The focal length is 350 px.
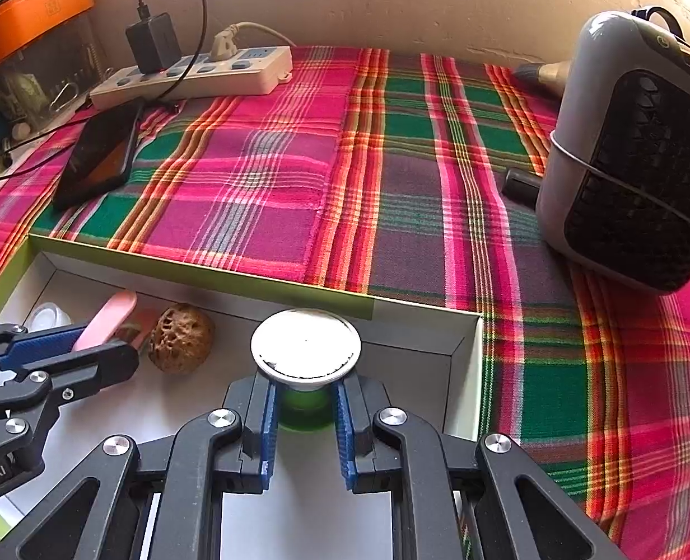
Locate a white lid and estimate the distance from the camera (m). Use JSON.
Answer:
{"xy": [306, 346], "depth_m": 0.105}

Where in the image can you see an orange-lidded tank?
(24, 35)

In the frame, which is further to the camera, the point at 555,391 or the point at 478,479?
the point at 555,391

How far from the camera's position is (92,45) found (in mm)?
339

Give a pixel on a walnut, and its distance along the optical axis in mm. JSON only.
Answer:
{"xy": [182, 337], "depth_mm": 118}

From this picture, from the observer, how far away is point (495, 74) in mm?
308

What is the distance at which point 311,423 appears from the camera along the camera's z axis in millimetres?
108

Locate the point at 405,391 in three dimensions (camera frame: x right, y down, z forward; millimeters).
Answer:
(24, 43, 128)

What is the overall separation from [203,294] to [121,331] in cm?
4.3

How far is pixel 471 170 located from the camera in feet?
0.678

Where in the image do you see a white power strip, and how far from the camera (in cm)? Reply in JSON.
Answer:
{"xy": [192, 77], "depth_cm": 26.9}

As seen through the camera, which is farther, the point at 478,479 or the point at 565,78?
the point at 565,78

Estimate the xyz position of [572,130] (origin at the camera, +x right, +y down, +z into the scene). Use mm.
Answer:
(102, -62, 116)

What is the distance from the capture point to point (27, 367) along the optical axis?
8.2cm

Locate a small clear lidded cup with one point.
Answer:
(48, 318)

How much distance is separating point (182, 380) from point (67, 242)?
96 millimetres

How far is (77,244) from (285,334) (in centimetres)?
12.0

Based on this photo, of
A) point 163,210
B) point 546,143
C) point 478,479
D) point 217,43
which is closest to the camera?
point 478,479

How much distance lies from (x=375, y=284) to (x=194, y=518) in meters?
0.126

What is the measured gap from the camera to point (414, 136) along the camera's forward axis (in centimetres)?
23.0

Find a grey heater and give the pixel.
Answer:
(646, 153)

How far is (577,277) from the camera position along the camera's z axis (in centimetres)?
15.8

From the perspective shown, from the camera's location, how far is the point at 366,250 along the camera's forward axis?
0.559ft
